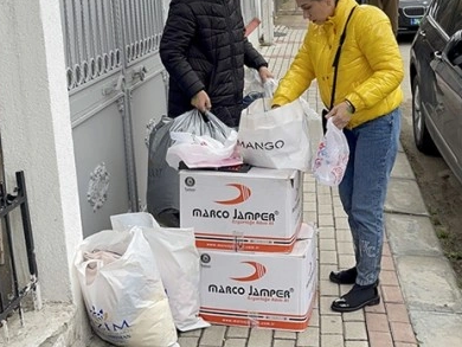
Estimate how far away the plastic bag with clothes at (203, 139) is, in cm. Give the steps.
Edge pixels: (165, 157), (242, 157)
Real size ≈ 39.3 cm
Size in the image = 242 - 165 = 77 px
Focal length ≈ 710 px
Depth = focal length * real size / size in the image = 710 * 39.3 / 77 = 362.4 cm
